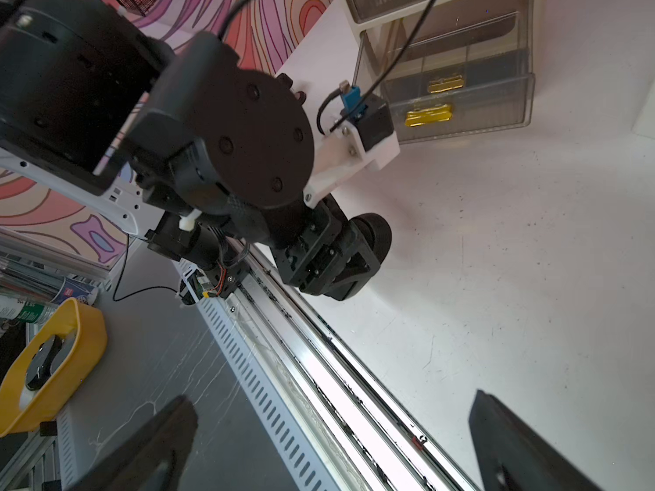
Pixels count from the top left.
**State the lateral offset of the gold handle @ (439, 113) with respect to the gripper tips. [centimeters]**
right by 10.9 centimeters

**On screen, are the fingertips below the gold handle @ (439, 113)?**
yes

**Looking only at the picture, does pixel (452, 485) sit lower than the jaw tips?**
yes

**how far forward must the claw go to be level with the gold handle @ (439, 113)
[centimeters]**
28.1 centimeters

